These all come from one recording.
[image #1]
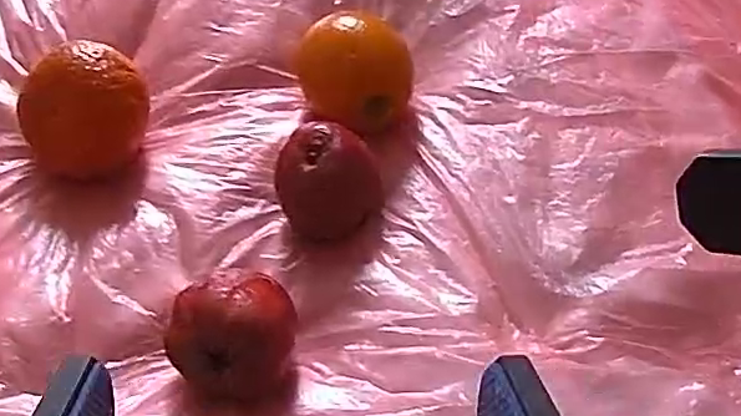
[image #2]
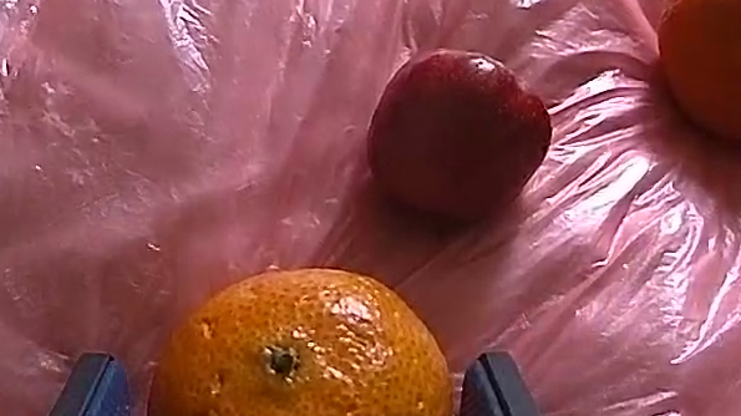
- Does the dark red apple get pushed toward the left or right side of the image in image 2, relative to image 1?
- right
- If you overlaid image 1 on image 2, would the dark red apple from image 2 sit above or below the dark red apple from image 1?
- above
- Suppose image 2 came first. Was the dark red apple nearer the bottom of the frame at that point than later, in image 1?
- no
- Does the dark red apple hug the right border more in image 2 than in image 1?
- yes
